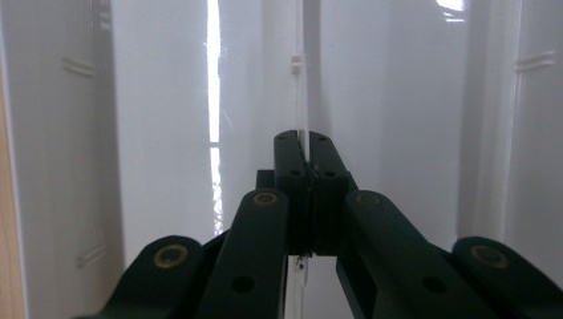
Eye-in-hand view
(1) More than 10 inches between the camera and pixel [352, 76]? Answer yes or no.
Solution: no
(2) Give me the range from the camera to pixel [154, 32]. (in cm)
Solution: 17.2 centimetres
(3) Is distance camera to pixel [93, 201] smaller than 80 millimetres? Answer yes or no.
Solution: no
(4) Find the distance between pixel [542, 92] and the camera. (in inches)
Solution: 6.1 inches
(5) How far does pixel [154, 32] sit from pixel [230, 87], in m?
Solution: 0.056 metres
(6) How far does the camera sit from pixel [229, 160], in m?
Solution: 0.176 metres
